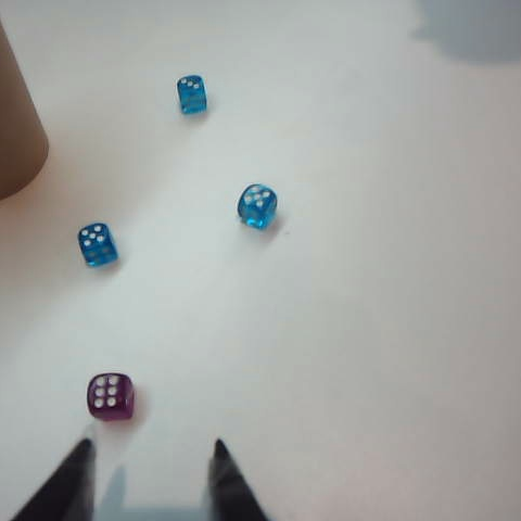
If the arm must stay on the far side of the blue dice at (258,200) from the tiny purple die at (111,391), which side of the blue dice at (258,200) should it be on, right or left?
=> Right
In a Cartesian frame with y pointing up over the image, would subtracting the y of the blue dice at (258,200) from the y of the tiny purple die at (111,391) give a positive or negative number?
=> Negative
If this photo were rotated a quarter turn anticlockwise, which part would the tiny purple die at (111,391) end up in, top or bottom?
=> Bottom
